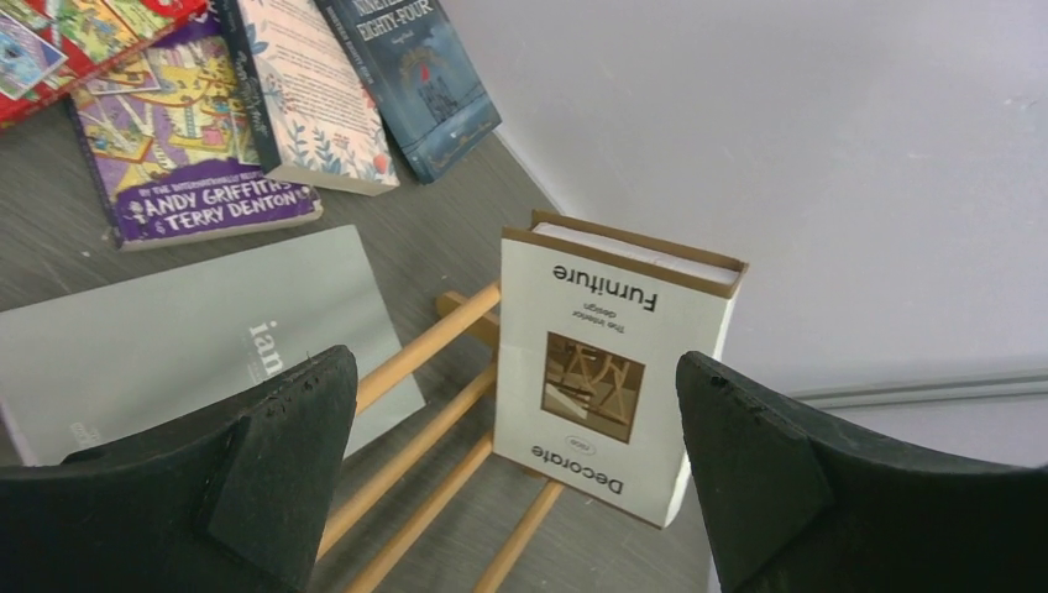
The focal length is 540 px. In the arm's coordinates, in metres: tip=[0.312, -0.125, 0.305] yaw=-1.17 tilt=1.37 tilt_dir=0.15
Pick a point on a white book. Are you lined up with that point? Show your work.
White book: pixel (617, 295)
Going straight down, the gripper lands at: (153, 443)
Error right in the image ≈ 0.171 m
Error up in the image ≈ 0.091 m
Image right, in the arm's axes = (cos(yaw), sin(yaw)) = (cos(-1.17), sin(-1.17)) = (0.390, -0.921)
Image up, in the arm's axes = (-sin(yaw), cos(yaw)) = (0.921, 0.390)
Move = error right × image right + error up × image up = 0.171 × (0.390, -0.921) + 0.091 × (0.921, 0.390) = (0.151, -0.122) m
Goal = tip + move = (0.312, -0.125) + (0.151, -0.122) = (0.463, -0.247) m
Distance to move = √(0.151² + (-0.122)²) = 0.194 m
Lined up (within 0.02 m)? 0.194 ≥ 0.02, so no
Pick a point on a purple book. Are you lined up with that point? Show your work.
Purple book: pixel (187, 190)
Going straight down, the gripper lands at: (153, 443)
Error right in the image ≈ -0.024 m, ignoring height (the point only appears right of the landing spot because of the viewpoint)
Error up in the image ≈ 0.156 m
Image right, in the arm's axes = (cos(yaw), sin(yaw)) = (cos(-1.17), sin(-1.17)) = (0.390, -0.921)
Image up, in the arm's axes = (-sin(yaw), cos(yaw)) = (0.921, 0.390)
Move = error right × image right + error up × image up = -0.024 × (0.390, -0.921) + 0.156 × (0.921, 0.390) = (0.134, 0.083) m
Goal = tip + move = (0.312, -0.125) + (0.134, 0.083) = (0.446, -0.042) m
Distance to move = √(0.134² + 0.083²) = 0.158 m
Lined up (within 0.02 m)? 0.158 ≥ 0.02, so no
